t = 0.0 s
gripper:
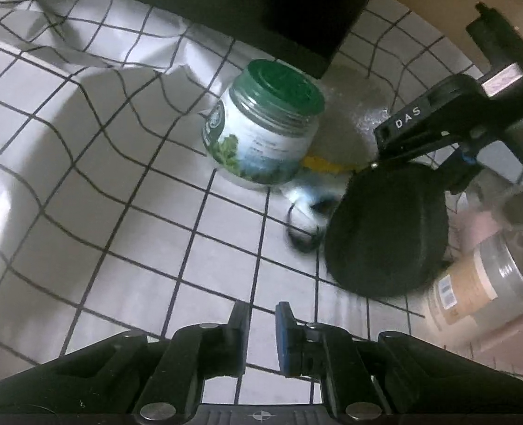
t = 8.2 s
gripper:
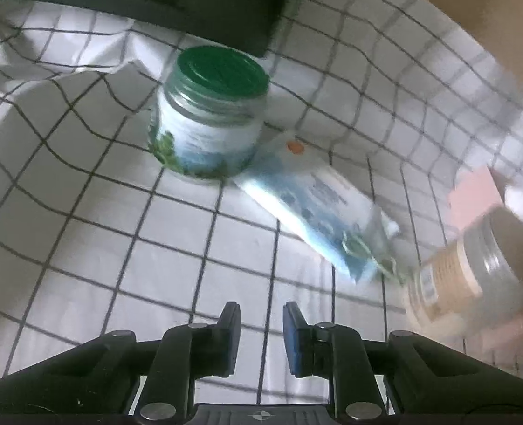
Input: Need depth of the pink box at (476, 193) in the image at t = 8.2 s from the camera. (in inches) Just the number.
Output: 13.1
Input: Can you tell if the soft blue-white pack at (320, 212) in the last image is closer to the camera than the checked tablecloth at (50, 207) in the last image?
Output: nope
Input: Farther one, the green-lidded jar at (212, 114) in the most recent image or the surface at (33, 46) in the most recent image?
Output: surface at (33, 46) in the most recent image
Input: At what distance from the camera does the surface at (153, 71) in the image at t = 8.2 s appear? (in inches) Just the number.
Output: 11.2
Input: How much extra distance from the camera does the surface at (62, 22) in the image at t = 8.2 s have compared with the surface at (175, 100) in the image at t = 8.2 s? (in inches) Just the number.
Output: 2.3
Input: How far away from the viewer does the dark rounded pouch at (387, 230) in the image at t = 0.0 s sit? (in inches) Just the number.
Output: 9.6
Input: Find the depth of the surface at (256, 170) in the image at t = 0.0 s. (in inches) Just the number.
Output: 9.8
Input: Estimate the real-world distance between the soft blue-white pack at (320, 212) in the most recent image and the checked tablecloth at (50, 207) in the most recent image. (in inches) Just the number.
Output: 7.7
